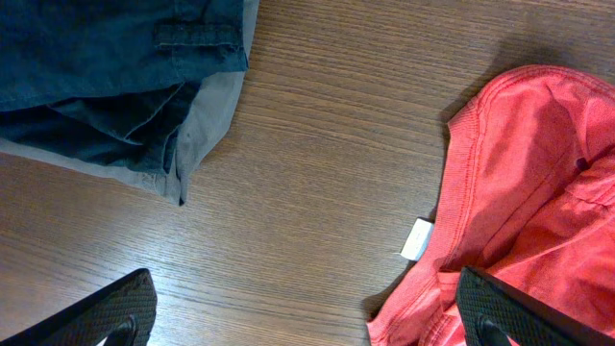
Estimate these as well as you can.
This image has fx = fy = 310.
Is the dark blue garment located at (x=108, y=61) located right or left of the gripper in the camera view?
left
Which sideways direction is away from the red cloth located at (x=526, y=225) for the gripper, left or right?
left
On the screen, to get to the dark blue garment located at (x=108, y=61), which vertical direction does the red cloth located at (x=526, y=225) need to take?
up
